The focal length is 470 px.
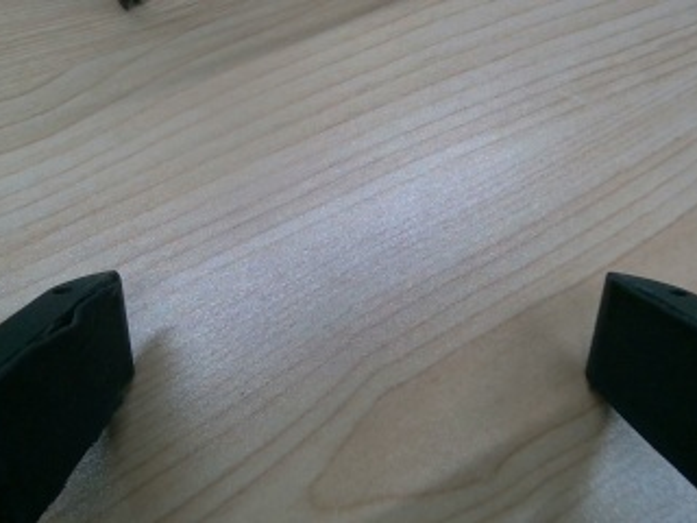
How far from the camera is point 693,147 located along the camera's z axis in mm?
133

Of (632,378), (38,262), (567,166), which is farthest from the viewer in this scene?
(567,166)

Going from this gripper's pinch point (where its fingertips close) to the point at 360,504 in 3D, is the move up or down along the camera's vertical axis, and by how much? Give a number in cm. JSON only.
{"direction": "down", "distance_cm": 3.8}

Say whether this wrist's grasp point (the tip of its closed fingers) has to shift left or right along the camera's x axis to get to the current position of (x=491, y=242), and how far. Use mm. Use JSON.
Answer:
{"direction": "right", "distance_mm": 33}

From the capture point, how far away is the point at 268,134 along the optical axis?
125 mm

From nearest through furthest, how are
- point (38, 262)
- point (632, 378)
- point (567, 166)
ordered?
point (632, 378) → point (38, 262) → point (567, 166)

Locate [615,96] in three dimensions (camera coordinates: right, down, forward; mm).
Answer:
(75, -47, 140)

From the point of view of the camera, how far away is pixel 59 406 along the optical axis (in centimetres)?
6.5

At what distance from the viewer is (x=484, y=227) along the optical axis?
11.7cm

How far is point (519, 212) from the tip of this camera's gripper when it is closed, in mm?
46

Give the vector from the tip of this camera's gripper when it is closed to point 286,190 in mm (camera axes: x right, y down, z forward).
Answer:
(-16, -25, 4)

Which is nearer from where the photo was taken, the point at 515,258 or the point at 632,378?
the point at 632,378

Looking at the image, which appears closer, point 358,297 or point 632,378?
point 632,378

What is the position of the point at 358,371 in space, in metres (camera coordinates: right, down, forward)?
(0.002, 0.023, 0.099)

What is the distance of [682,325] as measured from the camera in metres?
0.072

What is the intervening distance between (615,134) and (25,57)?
169 millimetres

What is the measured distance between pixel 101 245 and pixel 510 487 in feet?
0.334

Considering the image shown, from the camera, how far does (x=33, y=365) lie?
6.0 cm

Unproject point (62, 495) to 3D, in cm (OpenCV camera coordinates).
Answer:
(-5.4, 4.4, 8.5)

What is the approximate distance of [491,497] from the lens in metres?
0.091

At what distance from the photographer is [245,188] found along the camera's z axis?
0.117 meters

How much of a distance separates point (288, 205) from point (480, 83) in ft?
0.223

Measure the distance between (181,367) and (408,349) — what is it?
48 millimetres

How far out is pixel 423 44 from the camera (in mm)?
144

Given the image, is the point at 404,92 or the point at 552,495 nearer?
the point at 552,495

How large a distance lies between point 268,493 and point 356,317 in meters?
0.039

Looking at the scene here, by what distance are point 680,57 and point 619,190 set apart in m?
0.058
